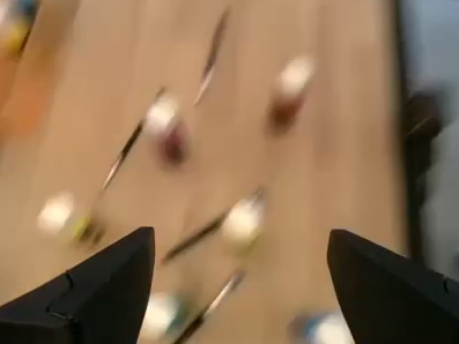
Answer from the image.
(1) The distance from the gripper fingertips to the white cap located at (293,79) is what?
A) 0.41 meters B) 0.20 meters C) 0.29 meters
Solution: C) 0.29 meters
